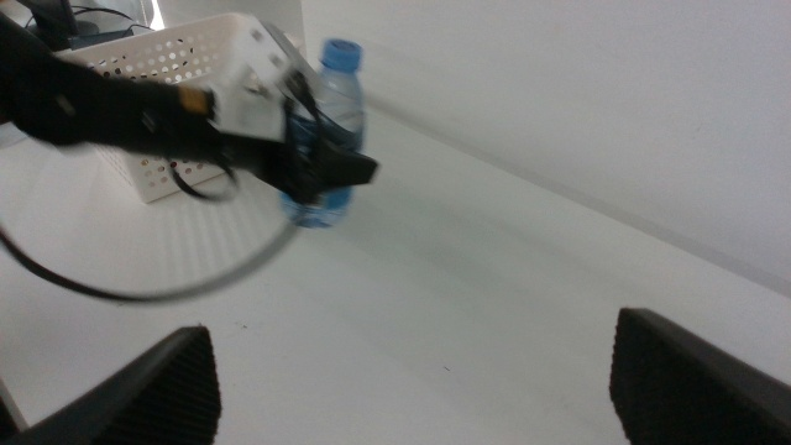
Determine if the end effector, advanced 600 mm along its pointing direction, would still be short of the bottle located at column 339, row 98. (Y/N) N
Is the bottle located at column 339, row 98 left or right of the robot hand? I'd say left.
